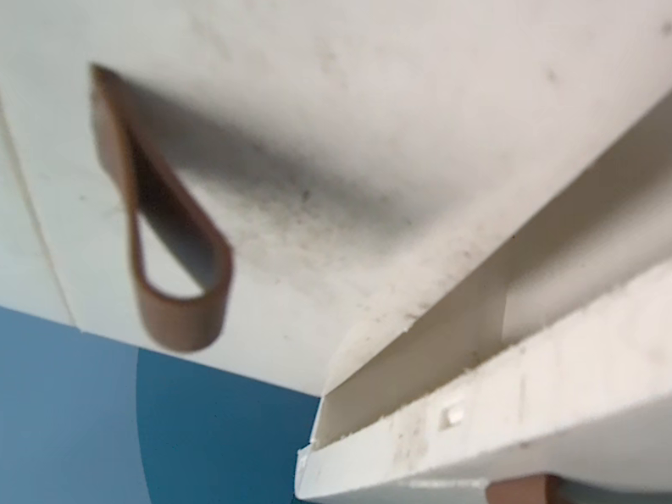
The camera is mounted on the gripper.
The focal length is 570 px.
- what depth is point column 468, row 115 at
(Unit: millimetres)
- 65 millimetres
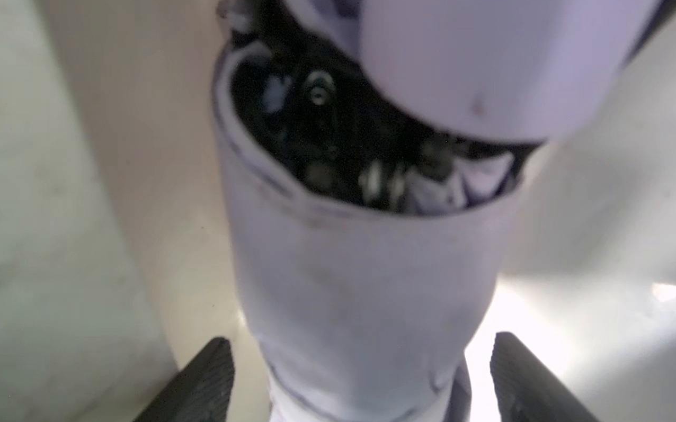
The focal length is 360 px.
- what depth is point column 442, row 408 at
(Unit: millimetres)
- 98 millimetres
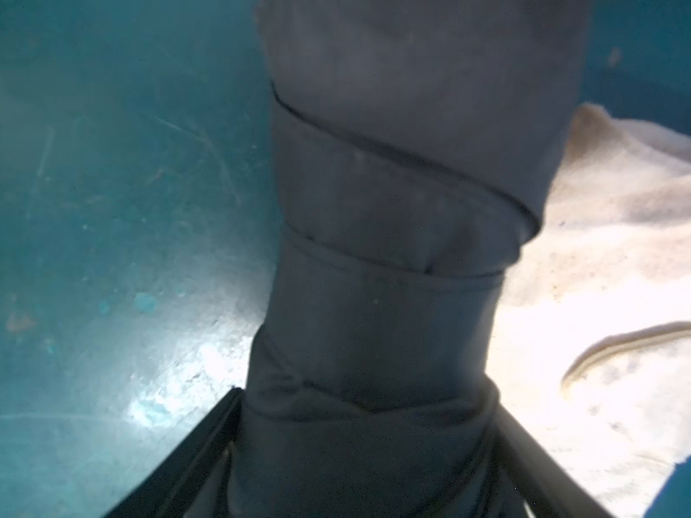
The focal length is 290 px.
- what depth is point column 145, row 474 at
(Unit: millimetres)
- 131 millimetres
